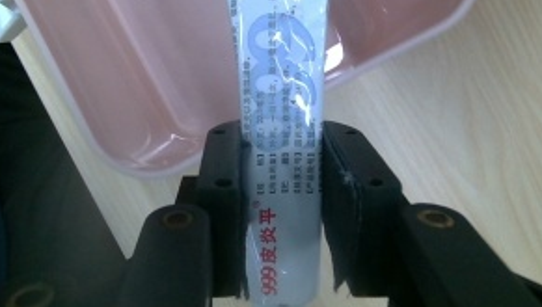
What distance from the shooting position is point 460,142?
11.05 inches

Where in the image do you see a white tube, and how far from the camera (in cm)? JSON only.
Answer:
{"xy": [282, 75], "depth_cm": 9.2}

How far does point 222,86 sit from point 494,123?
18.4cm

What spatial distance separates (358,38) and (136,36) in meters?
0.149

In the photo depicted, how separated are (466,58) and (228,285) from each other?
25.4cm

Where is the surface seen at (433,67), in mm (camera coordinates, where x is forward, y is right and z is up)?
(275, 108, 58)

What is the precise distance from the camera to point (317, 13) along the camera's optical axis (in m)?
0.089

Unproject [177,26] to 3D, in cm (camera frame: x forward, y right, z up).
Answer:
(26.6, -6.3, 8.6)

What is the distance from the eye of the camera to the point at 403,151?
28.1 centimetres

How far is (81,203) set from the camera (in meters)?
0.332

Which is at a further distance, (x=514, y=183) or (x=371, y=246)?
(x=514, y=183)

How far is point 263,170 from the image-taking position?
3.87 inches

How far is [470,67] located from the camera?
27.5 centimetres

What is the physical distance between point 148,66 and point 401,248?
23.6cm

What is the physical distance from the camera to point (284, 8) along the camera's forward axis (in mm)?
88

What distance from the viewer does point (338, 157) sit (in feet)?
0.297

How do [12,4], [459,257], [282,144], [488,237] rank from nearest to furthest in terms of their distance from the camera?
[459,257]
[282,144]
[12,4]
[488,237]

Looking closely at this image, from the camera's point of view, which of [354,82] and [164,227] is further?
[354,82]
